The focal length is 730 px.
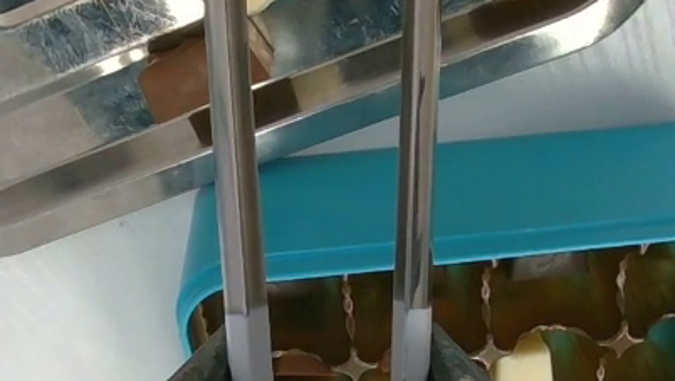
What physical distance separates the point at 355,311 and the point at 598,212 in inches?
3.06

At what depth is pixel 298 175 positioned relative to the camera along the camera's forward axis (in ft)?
0.76

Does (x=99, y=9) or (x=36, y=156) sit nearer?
(x=99, y=9)

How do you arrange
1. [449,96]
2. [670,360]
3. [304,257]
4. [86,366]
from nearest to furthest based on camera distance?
[304,257] < [449,96] < [670,360] < [86,366]

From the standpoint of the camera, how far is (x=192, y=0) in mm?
211

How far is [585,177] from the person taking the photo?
216mm

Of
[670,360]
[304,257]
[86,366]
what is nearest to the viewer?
[304,257]

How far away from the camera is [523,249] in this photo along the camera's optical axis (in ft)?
0.63

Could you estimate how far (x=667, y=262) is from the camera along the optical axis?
0.800 ft

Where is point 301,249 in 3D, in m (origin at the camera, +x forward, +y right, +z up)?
(0.198, -0.010, -0.016)

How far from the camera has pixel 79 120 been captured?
9.01 inches

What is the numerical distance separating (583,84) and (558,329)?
0.08 metres

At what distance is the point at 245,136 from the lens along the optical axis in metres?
0.12

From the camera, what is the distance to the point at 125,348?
283 millimetres

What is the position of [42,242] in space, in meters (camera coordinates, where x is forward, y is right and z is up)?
(0.241, -0.098, -0.018)

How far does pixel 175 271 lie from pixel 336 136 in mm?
79

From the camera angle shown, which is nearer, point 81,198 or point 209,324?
point 209,324

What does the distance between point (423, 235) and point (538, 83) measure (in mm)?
134

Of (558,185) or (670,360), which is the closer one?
(558,185)

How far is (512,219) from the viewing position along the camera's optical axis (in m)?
0.20

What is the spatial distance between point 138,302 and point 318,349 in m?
0.08

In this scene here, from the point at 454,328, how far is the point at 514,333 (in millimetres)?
19

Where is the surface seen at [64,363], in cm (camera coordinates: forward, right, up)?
(28.5, -10.9, -6.9)
